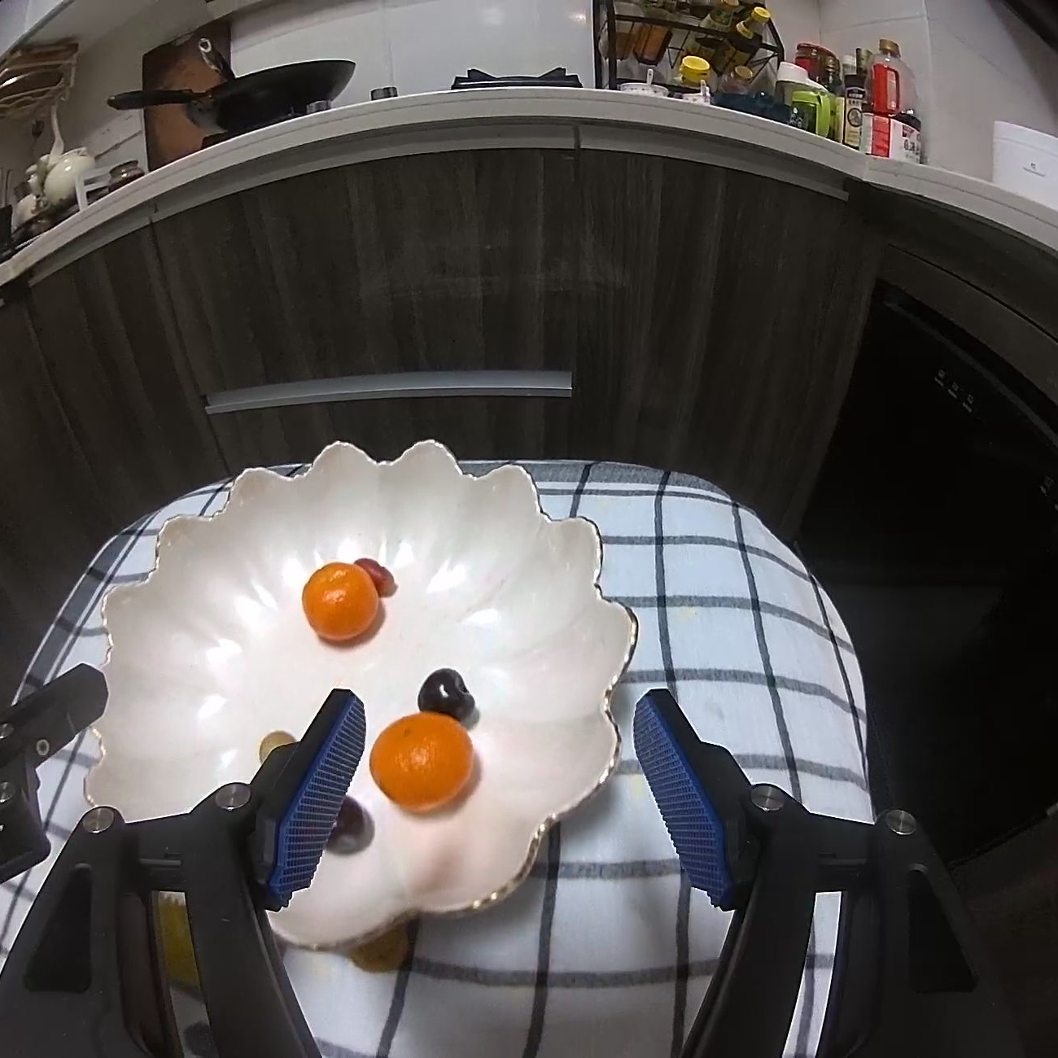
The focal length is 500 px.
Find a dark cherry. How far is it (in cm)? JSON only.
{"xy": [447, 692], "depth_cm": 23.6}
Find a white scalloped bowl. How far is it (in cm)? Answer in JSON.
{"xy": [231, 651], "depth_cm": 27.8}
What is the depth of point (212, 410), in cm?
70.5
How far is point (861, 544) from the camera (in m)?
0.558
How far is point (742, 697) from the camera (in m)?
0.247
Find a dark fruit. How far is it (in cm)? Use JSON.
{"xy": [350, 824], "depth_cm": 19.0}
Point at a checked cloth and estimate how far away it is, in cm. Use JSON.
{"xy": [719, 618], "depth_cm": 28.6}
